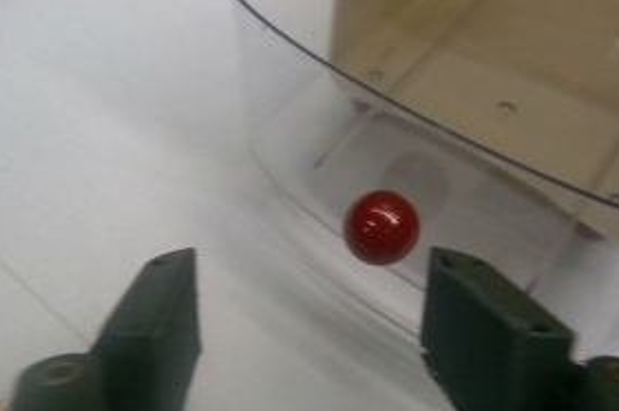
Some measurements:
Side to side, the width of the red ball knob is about 15 millimetres.
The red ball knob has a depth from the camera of 92 millimetres.
